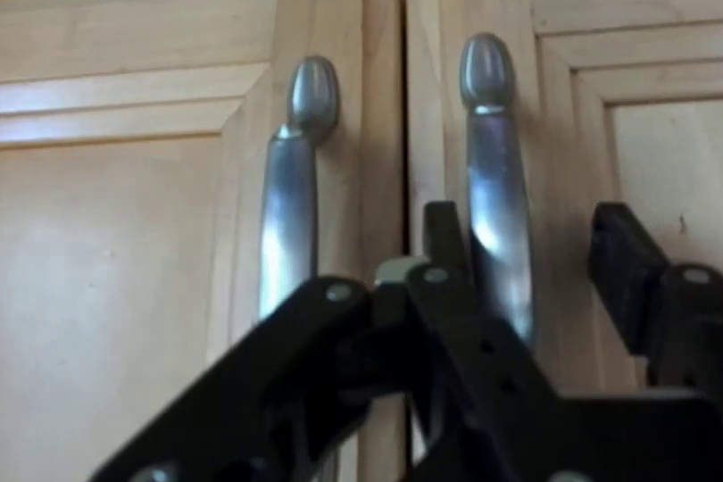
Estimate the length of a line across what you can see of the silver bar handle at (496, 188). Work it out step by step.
Actual size ≈ 1.4 cm
Edge pixels: (468, 191), (524, 187)
Size in the image = √((524 − 468)² + (191 − 187)²) = 56 px
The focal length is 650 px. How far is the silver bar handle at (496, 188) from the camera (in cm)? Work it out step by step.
Depth = focal length × actual size ÷ size in the image = 650 × 1.4 ÷ 56 = 16.2 cm
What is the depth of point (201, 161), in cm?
20.9
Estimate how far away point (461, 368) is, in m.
0.092
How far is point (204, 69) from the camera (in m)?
0.210
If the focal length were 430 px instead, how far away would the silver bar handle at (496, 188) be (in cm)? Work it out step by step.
Depth = focal length × actual size ÷ size in the image = 430 × 1.4 ÷ 56 = 10.8 cm
